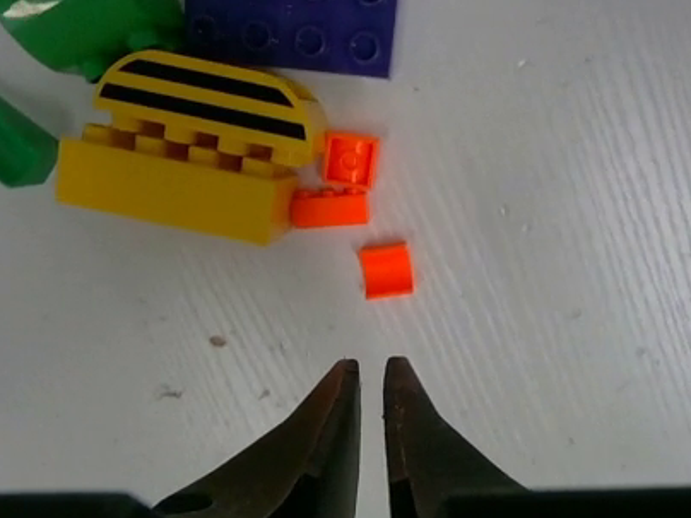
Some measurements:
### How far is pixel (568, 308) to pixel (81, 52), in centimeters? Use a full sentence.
In the real scene, pixel (568, 308) and pixel (81, 52) are separated by 16 centimetres, point to point.

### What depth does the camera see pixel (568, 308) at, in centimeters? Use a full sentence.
The depth at pixel (568, 308) is 22 centimetres.

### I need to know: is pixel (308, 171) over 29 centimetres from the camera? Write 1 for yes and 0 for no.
0

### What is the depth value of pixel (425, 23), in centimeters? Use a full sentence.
The camera is separated from pixel (425, 23) by 21 centimetres.

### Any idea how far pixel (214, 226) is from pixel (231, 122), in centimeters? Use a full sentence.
The 3D distance between pixel (214, 226) and pixel (231, 122) comes to 3 centimetres.

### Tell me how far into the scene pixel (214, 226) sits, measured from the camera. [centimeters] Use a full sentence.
The distance between the lens and pixel (214, 226) is 20 centimetres.

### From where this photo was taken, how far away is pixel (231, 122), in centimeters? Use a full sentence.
The distance from the camera to pixel (231, 122) comes out to 19 centimetres.

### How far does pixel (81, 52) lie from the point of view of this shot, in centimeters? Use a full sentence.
The estimated depth of pixel (81, 52) from the camera is 19 centimetres.

